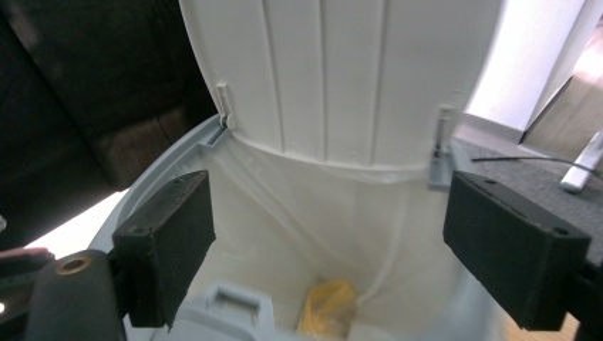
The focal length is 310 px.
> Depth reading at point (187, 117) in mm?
1271 millimeters
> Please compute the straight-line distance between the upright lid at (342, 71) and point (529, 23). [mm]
1520 millimeters
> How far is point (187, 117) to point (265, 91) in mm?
1170 millimeters
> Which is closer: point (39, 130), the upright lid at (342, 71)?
the upright lid at (342, 71)
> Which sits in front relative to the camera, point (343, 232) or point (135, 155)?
point (343, 232)
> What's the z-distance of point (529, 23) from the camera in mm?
1259 millimeters
